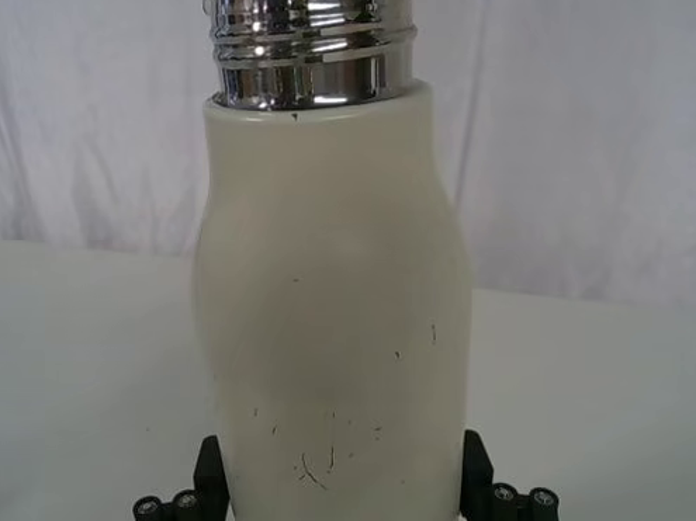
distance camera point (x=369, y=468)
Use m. 0.129 metres
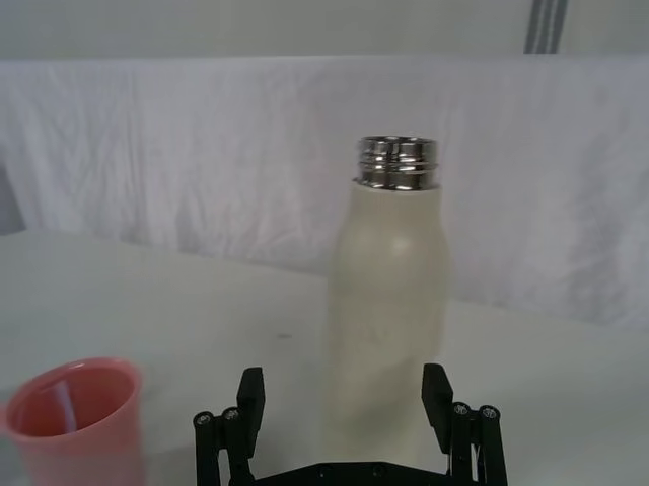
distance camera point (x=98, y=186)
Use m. 0.751 metres
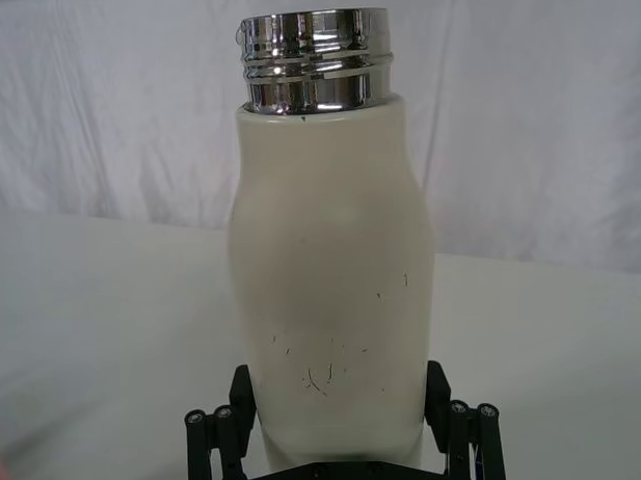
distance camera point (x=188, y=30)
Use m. 0.502 metres
